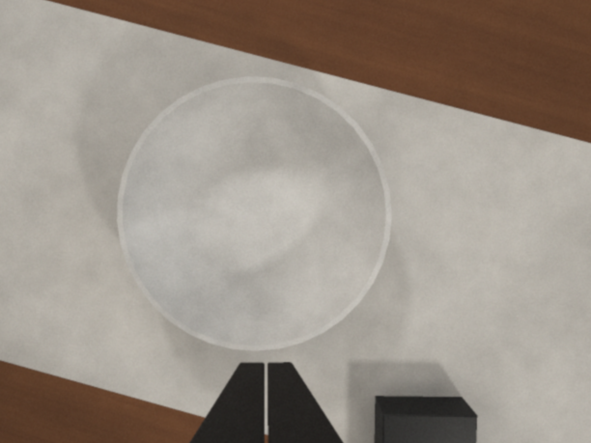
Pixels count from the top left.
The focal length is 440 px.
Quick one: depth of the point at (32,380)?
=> 27.7 cm
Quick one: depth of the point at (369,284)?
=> 24.2 cm
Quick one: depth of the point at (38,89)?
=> 25.9 cm
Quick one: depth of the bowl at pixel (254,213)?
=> 26.7 cm
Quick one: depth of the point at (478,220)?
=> 27.5 cm
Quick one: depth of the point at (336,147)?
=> 25.1 cm
